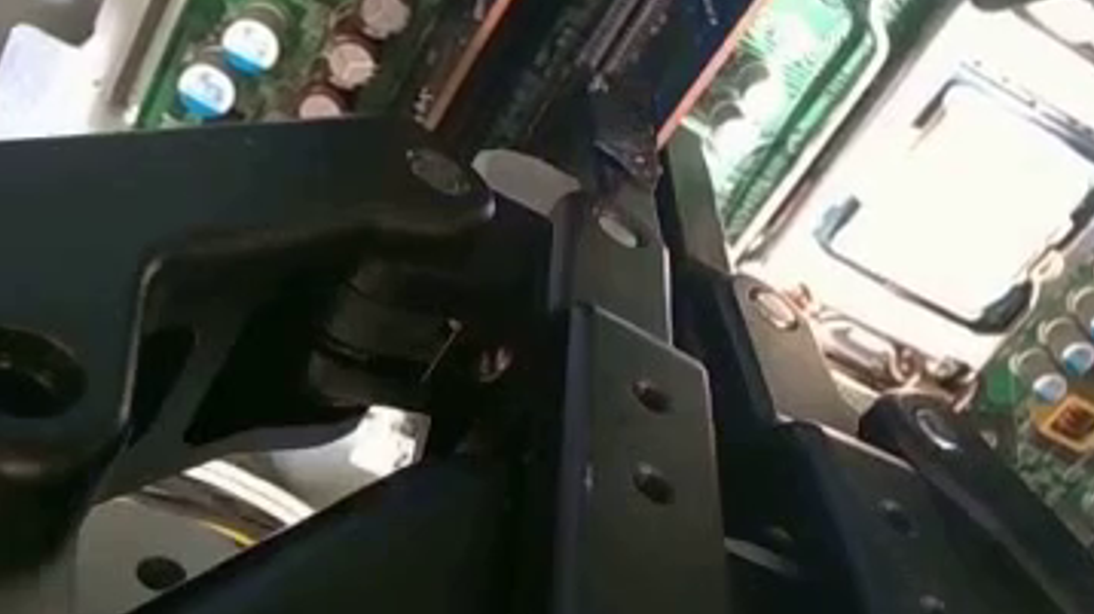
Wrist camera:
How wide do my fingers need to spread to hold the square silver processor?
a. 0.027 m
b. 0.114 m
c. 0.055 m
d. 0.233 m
c
